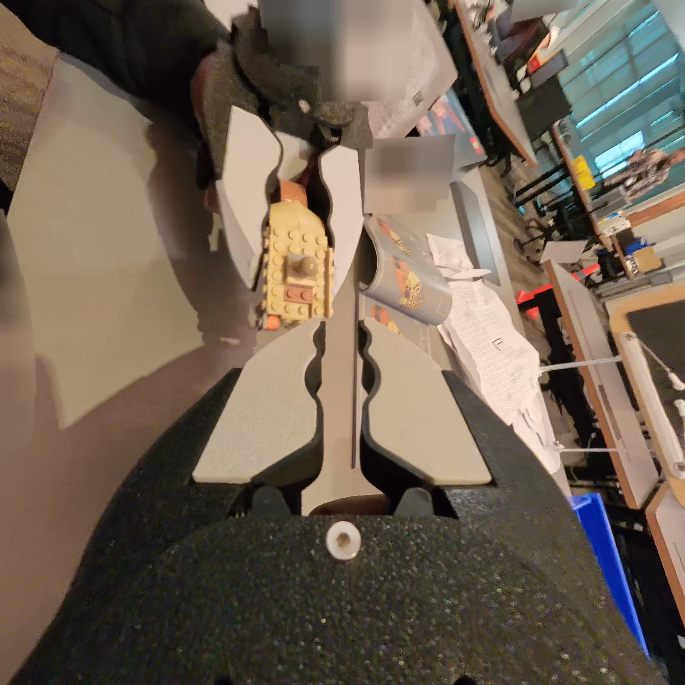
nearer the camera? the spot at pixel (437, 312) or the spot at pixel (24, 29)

The spot at pixel (437, 312)

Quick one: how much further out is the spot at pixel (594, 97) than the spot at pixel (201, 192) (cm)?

454.4 centimetres

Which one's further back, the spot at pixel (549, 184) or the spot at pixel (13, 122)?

The spot at pixel (549, 184)

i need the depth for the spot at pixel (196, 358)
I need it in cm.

20.2 centimetres

